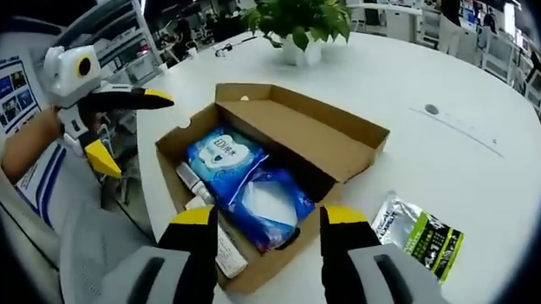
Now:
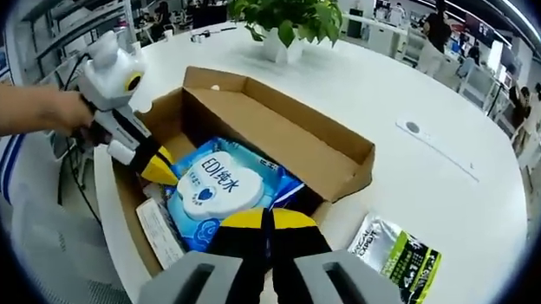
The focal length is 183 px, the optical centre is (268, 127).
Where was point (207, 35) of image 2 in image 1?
[230, 48]
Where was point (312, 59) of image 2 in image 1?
[330, 57]
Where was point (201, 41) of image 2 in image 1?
[225, 55]
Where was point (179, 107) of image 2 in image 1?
[215, 120]
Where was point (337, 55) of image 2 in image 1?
[353, 49]
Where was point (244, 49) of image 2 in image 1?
[266, 57]
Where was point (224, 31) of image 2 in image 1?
[245, 42]
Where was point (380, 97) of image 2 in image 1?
[398, 84]
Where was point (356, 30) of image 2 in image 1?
[374, 18]
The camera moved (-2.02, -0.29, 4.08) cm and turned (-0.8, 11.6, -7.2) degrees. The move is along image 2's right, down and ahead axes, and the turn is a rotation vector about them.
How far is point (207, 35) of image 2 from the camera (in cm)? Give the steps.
Match in image 1: (230, 48)
Lens distortion: too large to triangulate
Estimated depth: about 101.7 cm
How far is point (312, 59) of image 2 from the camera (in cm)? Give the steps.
Match in image 1: (330, 57)
Lens distortion: too large to triangulate
Estimated depth: about 62.9 cm
